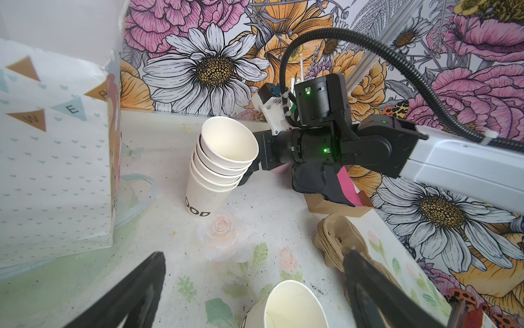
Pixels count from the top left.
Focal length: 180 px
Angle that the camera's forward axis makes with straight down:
53 deg
